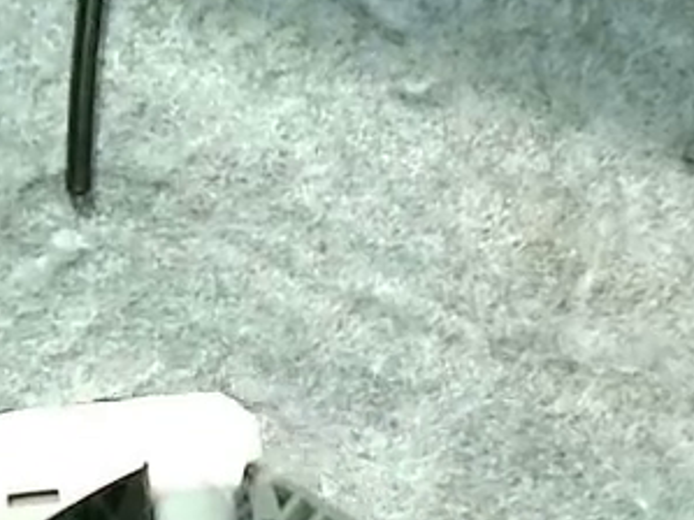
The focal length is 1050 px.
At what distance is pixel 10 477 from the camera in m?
0.14

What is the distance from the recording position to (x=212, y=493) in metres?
0.13

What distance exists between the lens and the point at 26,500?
14.2 centimetres

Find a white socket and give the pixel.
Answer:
(52, 490)

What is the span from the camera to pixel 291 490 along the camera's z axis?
0.13 metres

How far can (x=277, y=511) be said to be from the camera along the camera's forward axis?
0.12 m
